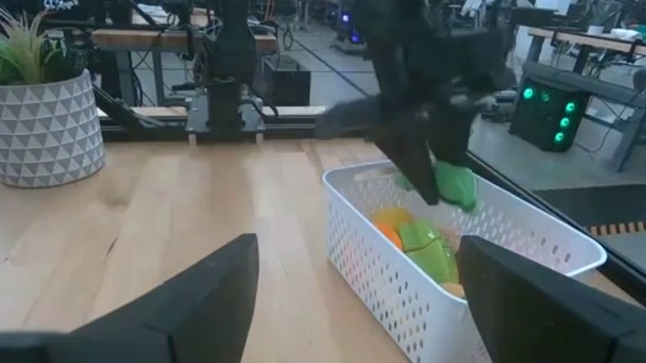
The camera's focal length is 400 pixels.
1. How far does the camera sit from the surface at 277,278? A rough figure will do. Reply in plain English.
The depth at the surface at 277,278 is 0.36 m.
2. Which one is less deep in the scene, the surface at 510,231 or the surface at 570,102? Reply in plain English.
Between the surface at 510,231 and the surface at 570,102, the one that comes first in depth is the surface at 510,231.
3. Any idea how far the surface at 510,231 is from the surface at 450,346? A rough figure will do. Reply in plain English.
The distance separating the surface at 510,231 and the surface at 450,346 is roughly 0.15 m.
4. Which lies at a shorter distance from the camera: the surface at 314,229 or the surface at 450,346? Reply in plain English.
Looking at the surface at 314,229 and the surface at 450,346, the camera sits closer to the surface at 450,346.
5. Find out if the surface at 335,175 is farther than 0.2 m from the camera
yes
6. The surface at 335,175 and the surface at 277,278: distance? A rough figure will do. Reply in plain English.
Between the surface at 335,175 and the surface at 277,278, the distance is 0.11 m.
